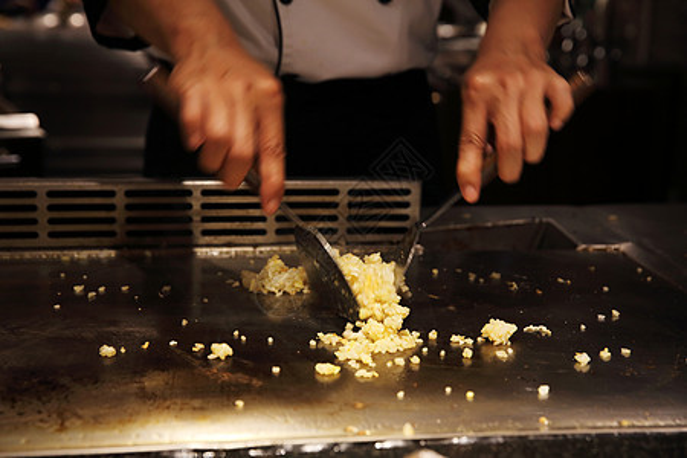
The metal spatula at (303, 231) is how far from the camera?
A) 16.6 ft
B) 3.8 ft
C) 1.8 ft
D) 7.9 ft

B) 3.8 ft

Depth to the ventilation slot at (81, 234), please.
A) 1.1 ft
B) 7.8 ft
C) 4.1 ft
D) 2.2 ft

C) 4.1 ft

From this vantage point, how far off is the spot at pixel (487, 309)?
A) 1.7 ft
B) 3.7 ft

B) 3.7 ft

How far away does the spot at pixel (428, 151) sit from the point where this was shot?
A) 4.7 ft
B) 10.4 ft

A) 4.7 ft

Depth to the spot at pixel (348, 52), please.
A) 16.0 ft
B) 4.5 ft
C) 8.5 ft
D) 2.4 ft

B) 4.5 ft

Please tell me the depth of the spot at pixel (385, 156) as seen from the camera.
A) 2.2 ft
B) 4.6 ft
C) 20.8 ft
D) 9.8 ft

B) 4.6 ft

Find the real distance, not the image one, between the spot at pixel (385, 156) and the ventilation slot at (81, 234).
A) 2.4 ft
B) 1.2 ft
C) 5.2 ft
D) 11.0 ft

B) 1.2 ft

